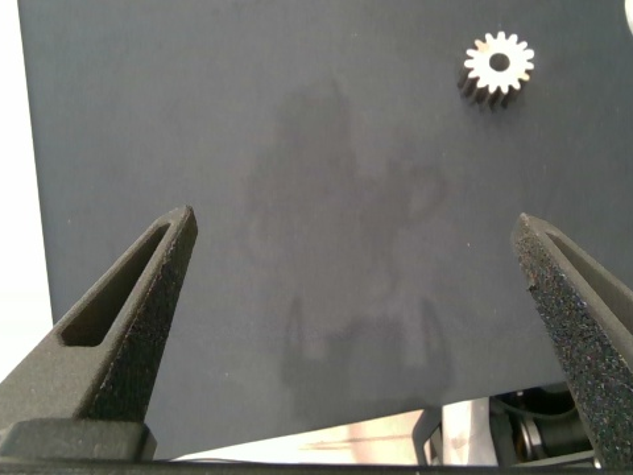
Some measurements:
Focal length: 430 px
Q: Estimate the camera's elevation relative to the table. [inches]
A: 13.5 inches
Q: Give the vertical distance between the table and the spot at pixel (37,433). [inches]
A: 11.2 inches
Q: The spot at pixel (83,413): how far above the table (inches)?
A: 11.0 inches
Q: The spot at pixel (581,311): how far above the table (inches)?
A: 9.7 inches
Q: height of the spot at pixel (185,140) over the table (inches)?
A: 0.0 inches
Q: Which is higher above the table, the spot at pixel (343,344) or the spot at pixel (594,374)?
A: The spot at pixel (594,374)
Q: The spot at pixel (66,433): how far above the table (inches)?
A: 11.1 inches
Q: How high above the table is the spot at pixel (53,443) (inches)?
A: 11.2 inches
